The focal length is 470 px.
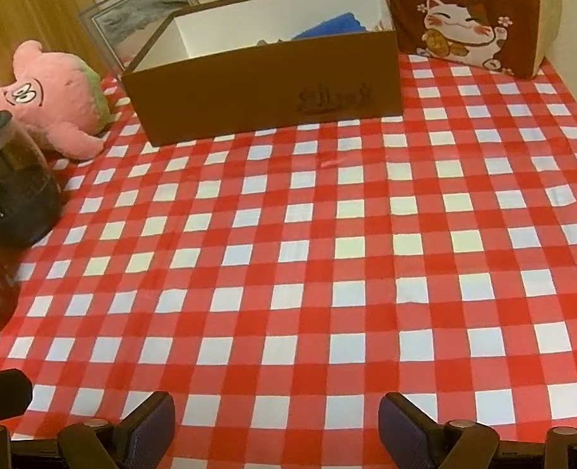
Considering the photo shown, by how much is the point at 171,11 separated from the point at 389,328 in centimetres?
71.2

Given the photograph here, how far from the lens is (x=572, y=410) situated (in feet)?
0.900

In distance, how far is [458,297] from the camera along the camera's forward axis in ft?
1.208

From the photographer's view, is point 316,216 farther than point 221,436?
Yes

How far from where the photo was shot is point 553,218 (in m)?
0.406

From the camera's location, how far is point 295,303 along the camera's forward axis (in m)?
0.400

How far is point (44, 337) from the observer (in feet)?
1.403

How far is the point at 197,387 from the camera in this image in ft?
1.170

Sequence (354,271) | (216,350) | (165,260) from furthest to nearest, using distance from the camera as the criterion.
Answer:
1. (165,260)
2. (354,271)
3. (216,350)

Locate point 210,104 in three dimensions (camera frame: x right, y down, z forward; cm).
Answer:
(-9.7, -16.6, 57.9)

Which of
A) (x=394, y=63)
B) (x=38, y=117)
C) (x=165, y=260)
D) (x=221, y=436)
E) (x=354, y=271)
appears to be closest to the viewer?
(x=221, y=436)

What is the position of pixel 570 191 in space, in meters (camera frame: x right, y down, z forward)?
(0.288, -0.050, 0.423)

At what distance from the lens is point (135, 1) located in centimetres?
74.7

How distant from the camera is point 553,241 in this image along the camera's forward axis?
38.6cm

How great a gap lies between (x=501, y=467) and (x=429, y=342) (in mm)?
275

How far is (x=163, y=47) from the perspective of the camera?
0.680 meters

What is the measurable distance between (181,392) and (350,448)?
142 millimetres

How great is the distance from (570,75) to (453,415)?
859 millimetres

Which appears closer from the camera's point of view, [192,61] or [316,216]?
[316,216]

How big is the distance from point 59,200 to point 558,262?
578mm

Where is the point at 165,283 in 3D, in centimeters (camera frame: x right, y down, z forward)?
(-11.8, 4.6, 44.7)

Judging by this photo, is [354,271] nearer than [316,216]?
Yes

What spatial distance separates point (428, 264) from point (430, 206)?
7.6 centimetres
